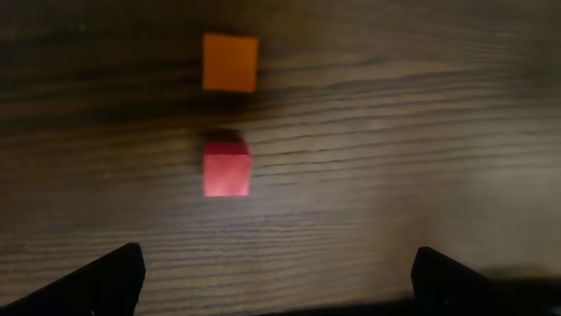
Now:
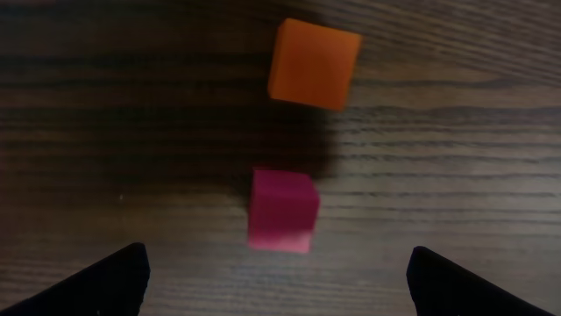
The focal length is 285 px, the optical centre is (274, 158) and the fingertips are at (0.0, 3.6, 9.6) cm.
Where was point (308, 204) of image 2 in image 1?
[241, 159]
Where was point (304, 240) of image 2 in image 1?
[244, 185]
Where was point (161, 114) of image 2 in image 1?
[129, 109]
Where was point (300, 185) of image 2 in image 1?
[237, 149]
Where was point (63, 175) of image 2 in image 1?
[60, 164]
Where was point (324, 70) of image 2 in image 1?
[236, 66]
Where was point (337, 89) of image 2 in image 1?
[247, 78]
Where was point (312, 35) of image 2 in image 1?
[224, 43]
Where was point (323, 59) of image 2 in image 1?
[234, 58]
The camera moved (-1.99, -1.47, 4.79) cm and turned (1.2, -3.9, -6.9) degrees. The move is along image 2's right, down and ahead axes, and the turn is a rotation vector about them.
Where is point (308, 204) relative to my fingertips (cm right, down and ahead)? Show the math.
In image 1: (241, 159)
Lens distortion: small
Without the rotation = (241, 159) rotated by (-1.2, 3.9, 6.9) degrees = (260, 162)
Shift in x = 260 - 308 = -48 px
Pixels from centre = 260 - 274 = -14 px
Depth = (focal length * move right - pixels from centre * move ahead) / shift = (285 * (-1.99) - (-14) * 4.79) / (-48) = (-567.15 - (-67.06)) / (-48) = -500.09 / (-48) = 10.4 cm
Right of the camera = (x - centre x) * depth / focal length = (308 - 274) * 10.4 / 285 = 1.2 cm
Down from the camera = (y - centre y) * depth / focal length = (204 - 158) * 10.4 / 285 = 1.7 cm
Offset = (right, down, depth) - fingertips = (1.2, 1.7, 10.4) - (0.0, 3.6, 9.6) = (1.2, -1.9, 0.8) cm
Would the fingertips close on that exact spot? no
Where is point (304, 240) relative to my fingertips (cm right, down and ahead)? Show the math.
In image 1: (244, 185)
Lens distortion: small
Without the rotation = (244, 185) rotated by (-1.2, 3.9, 6.9) degrees = (260, 188)
Shift in y = 188 - 240 = -52 px
Pixels from centre = 188 - 158 = 30 px
Depth = (focal length * move down - pixels from centre * move ahead) / shift = (285 * (-1.47) - 30 * 4.79) / (-52) = (-418.95 - 143.7) / (-52) = -562.65 / (-52) = 10.8 cm
Right of the camera = (x - centre x) * depth / focal length = (304 - 274) * 10.8 / 285 = 1.1 cm
Down from the camera = (y - centre y) * depth / focal length = (240 - 158) * 10.8 / 285 = 3.1 cm
Offset = (right, down, depth) - fingertips = (1.1, 3.1, 10.8) - (0.0, 3.6, 9.6) = (1.1, -0.5, 1.2) cm
Would the fingertips close on that exact spot? maybe
